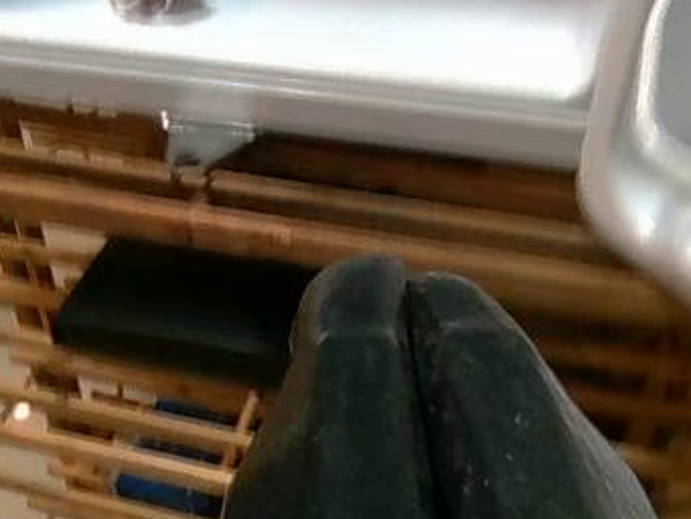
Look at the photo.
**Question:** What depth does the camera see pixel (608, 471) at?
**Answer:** approximately 2.6 inches

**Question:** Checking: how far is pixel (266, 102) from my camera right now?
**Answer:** approximately 13.0 inches

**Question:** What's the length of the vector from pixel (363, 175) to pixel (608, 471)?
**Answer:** approximately 11.1 inches

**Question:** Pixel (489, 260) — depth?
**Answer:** approximately 12.8 inches

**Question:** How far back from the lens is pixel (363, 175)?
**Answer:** approximately 13.5 inches

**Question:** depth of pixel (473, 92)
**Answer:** approximately 12.4 inches

